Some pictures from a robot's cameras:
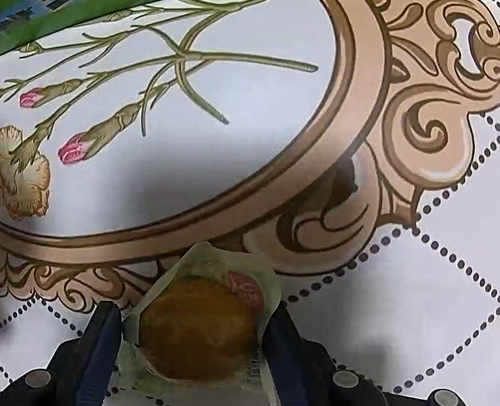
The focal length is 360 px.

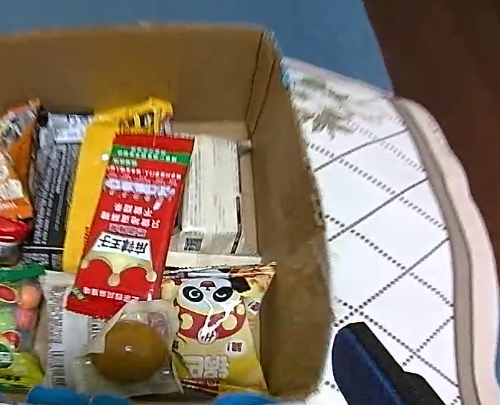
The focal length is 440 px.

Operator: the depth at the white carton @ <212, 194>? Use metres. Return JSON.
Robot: {"answer_m": 0.313}
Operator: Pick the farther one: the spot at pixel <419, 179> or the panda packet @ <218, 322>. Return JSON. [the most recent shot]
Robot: {"answer": "spot at pixel <419, 179>"}
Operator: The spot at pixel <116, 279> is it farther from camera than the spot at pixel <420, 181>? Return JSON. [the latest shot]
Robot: {"answer": false}
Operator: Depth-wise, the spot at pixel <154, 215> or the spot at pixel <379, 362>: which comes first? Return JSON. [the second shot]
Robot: {"answer": "spot at pixel <379, 362>"}
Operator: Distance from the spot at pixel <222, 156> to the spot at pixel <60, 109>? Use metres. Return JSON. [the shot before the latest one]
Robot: {"answer_m": 0.077}
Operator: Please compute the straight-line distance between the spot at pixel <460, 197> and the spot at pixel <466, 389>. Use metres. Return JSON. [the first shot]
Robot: {"answer_m": 0.078}
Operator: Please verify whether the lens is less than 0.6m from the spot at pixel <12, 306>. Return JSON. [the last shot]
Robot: {"answer": true}
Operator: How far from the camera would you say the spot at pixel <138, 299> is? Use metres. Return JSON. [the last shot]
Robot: {"answer_m": 0.261}
